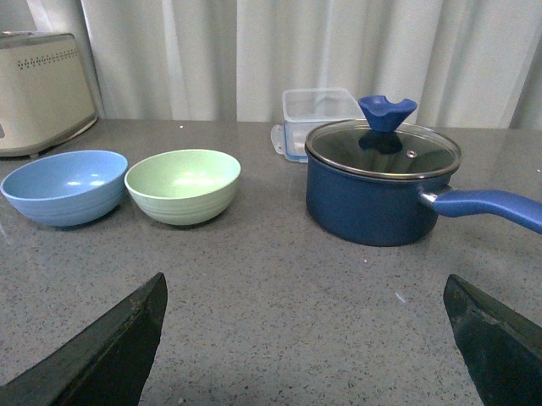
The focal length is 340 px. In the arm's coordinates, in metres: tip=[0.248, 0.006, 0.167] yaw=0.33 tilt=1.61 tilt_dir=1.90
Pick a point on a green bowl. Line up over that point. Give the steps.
Green bowl: pixel (185, 186)
Where the gripper would land: below the picture
Error right in the picture ≈ -0.130 m
Error up in the picture ≈ 0.339 m
Picture right, in the arm's axes = (cos(yaw), sin(yaw)) = (cos(0.33), sin(0.33)) = (0.946, 0.324)
Picture up, in the arm's axes = (-sin(yaw), cos(yaw)) = (-0.324, 0.946)
Move = error right * picture right + error up * picture up = -0.130 * (0.946, 0.324) + 0.339 * (-0.324, 0.946) = (-0.233, 0.279) m
Goal = tip + move = (0.248, 0.006) + (-0.233, 0.279) = (0.015, 0.285) m
Length of the move = sqrt((-0.233)^2 + 0.279^2) = 0.363 m
Lined up before the move (within 0.02 m)? 0.363 >= 0.02, so no
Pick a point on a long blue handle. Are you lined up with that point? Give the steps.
Long blue handle: pixel (518, 209)
Where the gripper would land: below the picture
Error right in the picture ≈ 0.179 m
Error up in the picture ≈ 0.148 m
Picture right, in the arm's axes = (cos(yaw), sin(yaw)) = (cos(0.33), sin(0.33)) = (0.946, 0.324)
Picture up, in the arm's axes = (-sin(yaw), cos(yaw)) = (-0.324, 0.946)
Move = error right * picture right + error up * picture up = 0.179 * (0.946, 0.324) + 0.148 * (-0.324, 0.946) = (0.121, 0.198) m
Goal = tip + move = (0.248, 0.006) + (0.121, 0.198) = (0.369, 0.204) m
Length of the move = sqrt(0.121^2 + 0.198^2) = 0.232 m
Lined up (within 0.02 m)? 0.232 >= 0.02, so no
